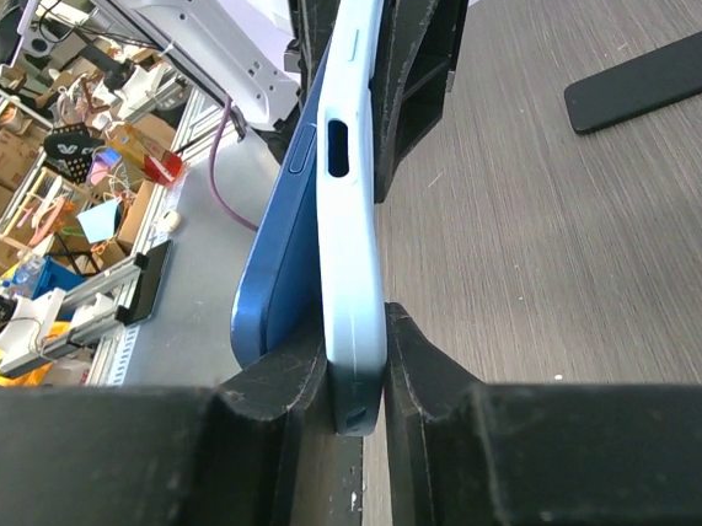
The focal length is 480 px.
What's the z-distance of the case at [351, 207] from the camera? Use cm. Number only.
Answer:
10.9
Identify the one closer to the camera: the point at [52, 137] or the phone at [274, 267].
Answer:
phone at [274, 267]
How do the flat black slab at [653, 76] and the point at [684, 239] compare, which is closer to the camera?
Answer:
point at [684, 239]
